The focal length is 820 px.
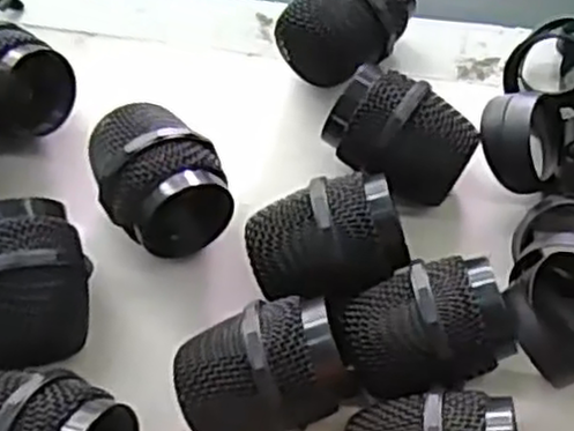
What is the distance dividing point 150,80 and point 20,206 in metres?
0.095

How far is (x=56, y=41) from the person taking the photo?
16.07 inches

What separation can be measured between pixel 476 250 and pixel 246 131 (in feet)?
0.379

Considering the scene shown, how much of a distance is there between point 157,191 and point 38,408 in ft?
0.285

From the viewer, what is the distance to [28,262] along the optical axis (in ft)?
1.025

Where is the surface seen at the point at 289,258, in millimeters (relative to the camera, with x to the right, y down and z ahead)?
(1, 16, 309)

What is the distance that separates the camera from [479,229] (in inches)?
13.74

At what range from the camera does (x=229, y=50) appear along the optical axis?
1.320 feet

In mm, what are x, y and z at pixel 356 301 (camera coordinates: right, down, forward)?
(26, 32, 303)

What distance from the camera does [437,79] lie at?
386 millimetres

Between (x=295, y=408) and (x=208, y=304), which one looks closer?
(x=295, y=408)

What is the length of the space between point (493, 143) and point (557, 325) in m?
0.078

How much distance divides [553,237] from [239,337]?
12.7 cm

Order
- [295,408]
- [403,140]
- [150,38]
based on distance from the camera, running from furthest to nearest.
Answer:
[150,38]
[403,140]
[295,408]

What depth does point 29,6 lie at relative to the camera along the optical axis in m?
0.430

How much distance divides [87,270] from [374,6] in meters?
0.162

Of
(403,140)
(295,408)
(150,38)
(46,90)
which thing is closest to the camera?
(295,408)

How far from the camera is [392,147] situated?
1.062ft

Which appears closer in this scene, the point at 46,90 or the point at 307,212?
the point at 307,212

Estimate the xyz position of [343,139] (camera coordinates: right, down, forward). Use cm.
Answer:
(2.3, -3.1, 33.4)

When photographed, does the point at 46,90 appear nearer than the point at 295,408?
No

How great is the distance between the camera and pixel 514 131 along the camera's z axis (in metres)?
0.326

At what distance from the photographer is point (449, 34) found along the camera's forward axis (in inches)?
15.65
